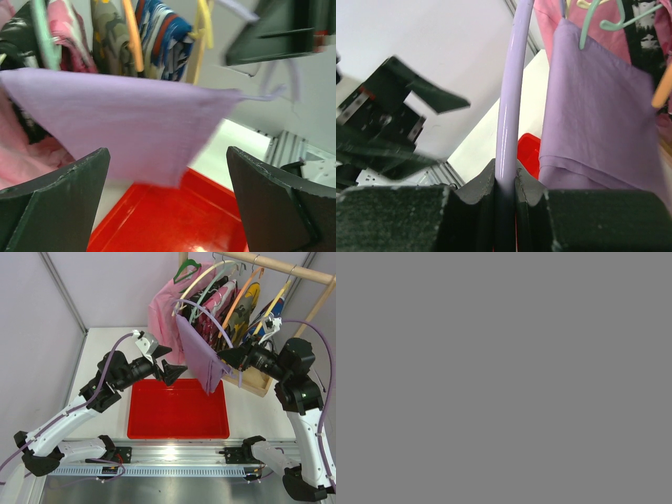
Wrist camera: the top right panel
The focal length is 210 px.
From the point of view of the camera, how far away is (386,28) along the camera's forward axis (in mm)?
702

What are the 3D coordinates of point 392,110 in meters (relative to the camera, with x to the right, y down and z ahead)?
(-0.147, -0.027, 0.275)

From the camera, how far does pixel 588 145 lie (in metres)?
0.20

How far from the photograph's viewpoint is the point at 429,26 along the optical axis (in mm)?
777

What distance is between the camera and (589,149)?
20.1cm

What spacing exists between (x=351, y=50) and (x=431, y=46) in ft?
0.87

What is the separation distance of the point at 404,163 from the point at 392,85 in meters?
0.11

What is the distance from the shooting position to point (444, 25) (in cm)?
80.5

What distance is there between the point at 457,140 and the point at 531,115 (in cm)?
42.7

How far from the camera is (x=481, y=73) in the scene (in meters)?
0.98

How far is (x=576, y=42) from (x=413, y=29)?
69.9 cm

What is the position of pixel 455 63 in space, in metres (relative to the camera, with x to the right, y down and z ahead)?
(-0.206, -0.292, 0.887)

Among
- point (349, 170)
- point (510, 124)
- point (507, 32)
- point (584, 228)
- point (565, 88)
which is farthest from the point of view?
point (507, 32)

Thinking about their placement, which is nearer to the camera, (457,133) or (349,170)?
(349,170)

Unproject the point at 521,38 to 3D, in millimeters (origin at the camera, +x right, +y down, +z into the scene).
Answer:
(10, -49, 107)

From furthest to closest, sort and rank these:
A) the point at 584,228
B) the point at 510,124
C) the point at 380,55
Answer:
the point at 380,55
the point at 510,124
the point at 584,228

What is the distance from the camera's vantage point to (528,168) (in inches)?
25.60

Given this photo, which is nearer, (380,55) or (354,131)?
(354,131)

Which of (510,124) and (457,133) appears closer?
(510,124)

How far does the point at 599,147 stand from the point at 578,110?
0.04m

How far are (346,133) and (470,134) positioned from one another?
73.0cm

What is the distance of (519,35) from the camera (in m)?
0.11

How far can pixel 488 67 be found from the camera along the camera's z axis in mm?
989
